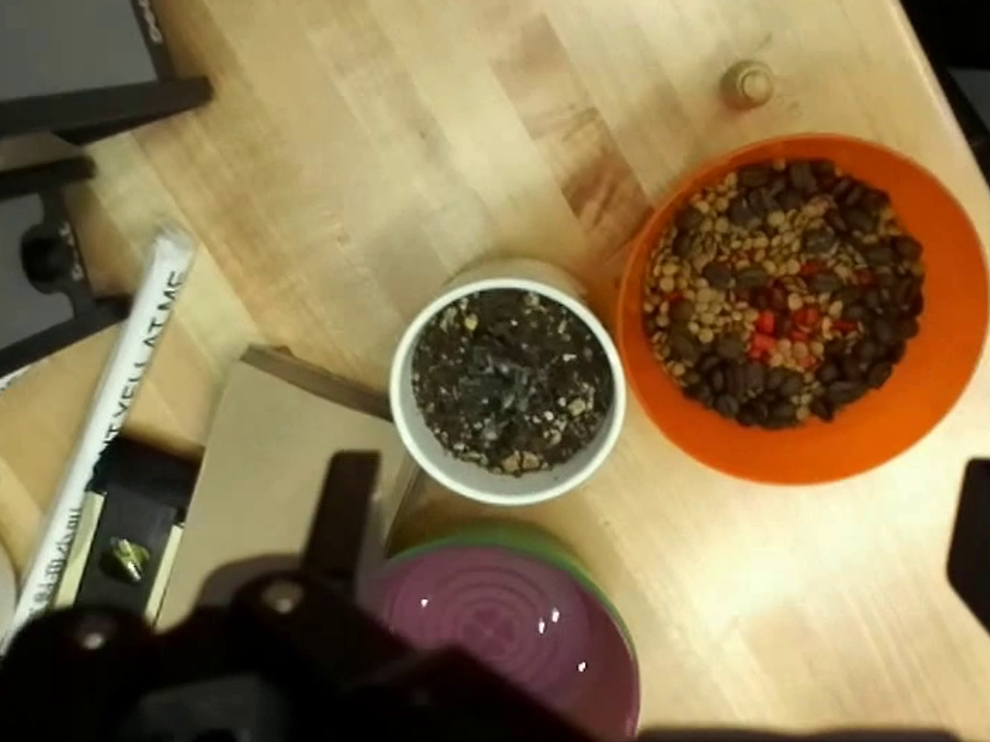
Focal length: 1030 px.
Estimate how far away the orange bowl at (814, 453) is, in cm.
34.9
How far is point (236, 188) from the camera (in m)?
0.398
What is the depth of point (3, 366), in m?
0.341
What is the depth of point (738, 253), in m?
0.382
